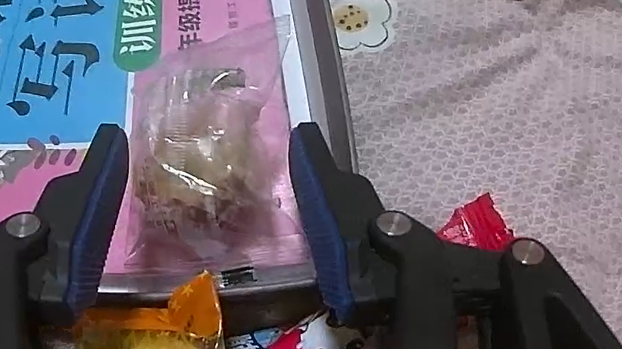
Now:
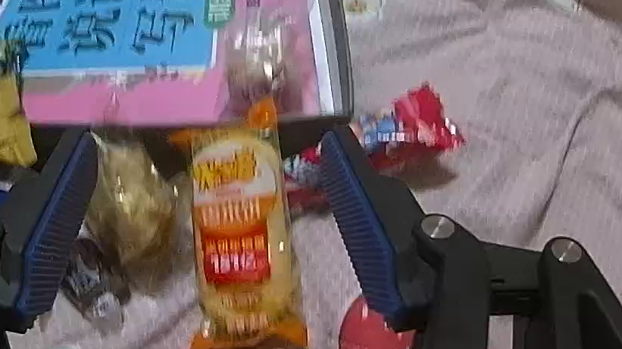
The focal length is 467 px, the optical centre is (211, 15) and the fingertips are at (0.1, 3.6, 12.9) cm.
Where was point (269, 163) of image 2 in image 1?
out of view
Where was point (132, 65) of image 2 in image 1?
[11, 137]
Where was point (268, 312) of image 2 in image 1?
out of view
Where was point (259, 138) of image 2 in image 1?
out of view
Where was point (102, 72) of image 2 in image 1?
out of view
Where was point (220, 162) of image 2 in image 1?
out of view
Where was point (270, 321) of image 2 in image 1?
out of view
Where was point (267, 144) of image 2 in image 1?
out of view
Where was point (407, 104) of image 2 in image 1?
[454, 228]
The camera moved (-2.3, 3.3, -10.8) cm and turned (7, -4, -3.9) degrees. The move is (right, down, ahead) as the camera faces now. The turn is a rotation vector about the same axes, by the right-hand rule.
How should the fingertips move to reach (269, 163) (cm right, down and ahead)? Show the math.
Same point in image 1: out of view, so can't triangulate
Estimated depth ≈ 17.2 cm
Right of the camera ≈ 2.2 cm
Down from the camera ≈ 5.7 cm
From the fingertips = (right, down, depth) − fingertips = (2.2, 5.7, 17.2) − (0.1, 3.6, 12.9) = (2.1, 2.1, 4.3) cm
If I closed now, would that point be between the fingertips? no
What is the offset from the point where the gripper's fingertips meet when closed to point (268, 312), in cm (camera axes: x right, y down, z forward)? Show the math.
Same point in image 1: out of view, so can't triangulate
Estimated depth ≈ 14.3 cm
Right of the camera ≈ 2.1 cm
Down from the camera ≈ 10.7 cm
From the fingertips = (right, down, depth) − fingertips = (2.1, 10.7, 14.3) − (0.1, 3.6, 12.9) = (2.0, 7.1, 1.4) cm
If I closed now, would that point be between the fingertips? no
